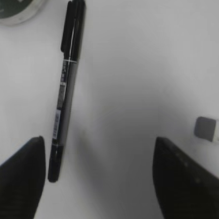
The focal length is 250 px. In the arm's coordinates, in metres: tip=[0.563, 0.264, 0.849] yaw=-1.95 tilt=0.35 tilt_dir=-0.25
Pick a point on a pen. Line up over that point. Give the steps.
Pen: at (65, 85)
Spot straight below the gripper: (101, 133)
Offset right in the image ≈ -0.027 m
Offset up in the image ≈ 0.037 m
Image right, in the arm's axes = (cos(yaw), sin(yaw)) = (cos(-1.95), sin(-1.95)) = (-0.370, -0.929)
Image up, in the arm's axes = (-sin(yaw), cos(yaw)) = (0.929, -0.370)
Move = offset right * image right + offset up * image up = -0.027 * (-0.370, -0.929) + 0.037 * (0.929, -0.370) = (0.044, 0.011) m
Goal = tip + move = (0.563, 0.264) + (0.044, 0.011) = (0.607, 0.275) m
Length of the move = sqrt(0.044^2 + 0.011^2) = 0.045 m
Lined up to begin with (within 0.02 m)? 0.045 >= 0.02, so no
